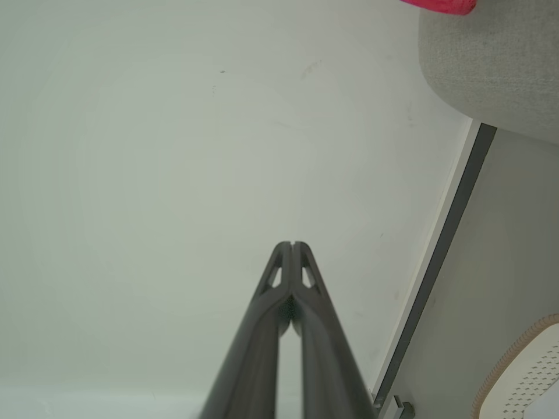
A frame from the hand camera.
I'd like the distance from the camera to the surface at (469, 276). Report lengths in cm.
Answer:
Maybe 66.4 cm.
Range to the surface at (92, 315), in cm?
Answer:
I'd say 81.1 cm.
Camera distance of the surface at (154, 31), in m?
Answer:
Its depth is about 0.541 m.
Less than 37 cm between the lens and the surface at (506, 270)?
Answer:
Nope.
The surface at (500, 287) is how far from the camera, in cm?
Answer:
Roughly 56.8 cm.
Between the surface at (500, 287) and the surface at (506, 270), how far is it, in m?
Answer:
I'd say 0.042 m.
